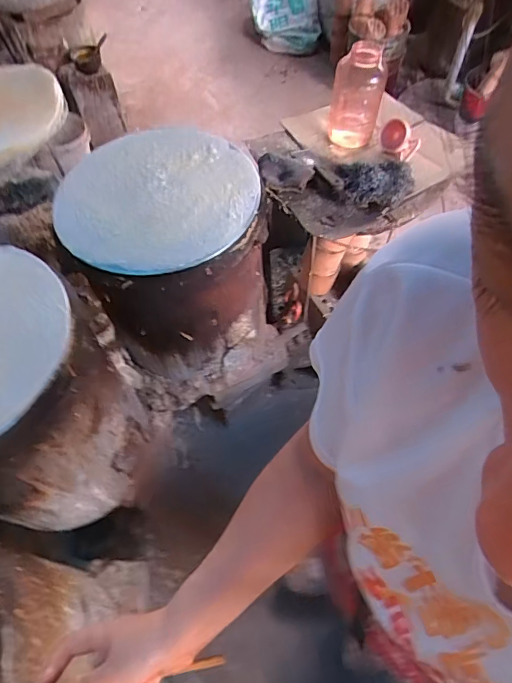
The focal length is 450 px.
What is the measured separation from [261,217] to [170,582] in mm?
1009

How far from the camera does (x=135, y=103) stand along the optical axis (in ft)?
7.648

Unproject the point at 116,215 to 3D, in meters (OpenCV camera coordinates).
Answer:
(-0.250, -0.226, 0.804)

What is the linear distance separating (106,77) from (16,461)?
6.597 ft

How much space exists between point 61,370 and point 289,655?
3.469 feet

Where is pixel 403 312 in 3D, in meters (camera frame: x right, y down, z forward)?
(0.075, -0.015, 0.228)

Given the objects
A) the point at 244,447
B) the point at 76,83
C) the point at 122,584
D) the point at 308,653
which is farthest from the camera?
the point at 76,83

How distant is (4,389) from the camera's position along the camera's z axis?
602mm

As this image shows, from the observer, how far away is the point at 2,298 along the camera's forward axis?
0.676 metres

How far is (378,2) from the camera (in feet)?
7.530

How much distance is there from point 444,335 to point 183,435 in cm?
127.9

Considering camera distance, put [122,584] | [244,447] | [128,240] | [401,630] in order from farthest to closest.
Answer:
1. [244,447]
2. [122,584]
3. [128,240]
4. [401,630]

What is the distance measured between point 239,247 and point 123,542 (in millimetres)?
1004

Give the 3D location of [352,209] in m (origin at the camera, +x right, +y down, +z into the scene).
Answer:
(0.202, -0.276, 0.938)

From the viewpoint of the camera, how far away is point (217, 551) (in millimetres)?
406

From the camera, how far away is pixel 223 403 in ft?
4.231

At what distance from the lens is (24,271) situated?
2.321 feet

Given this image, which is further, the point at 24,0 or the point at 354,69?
the point at 24,0

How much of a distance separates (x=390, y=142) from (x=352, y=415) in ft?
3.051

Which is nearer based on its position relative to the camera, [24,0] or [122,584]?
[122,584]

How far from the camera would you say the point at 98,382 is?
30.06 inches

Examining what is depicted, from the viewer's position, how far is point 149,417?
3.592 feet

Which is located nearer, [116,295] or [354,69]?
[116,295]
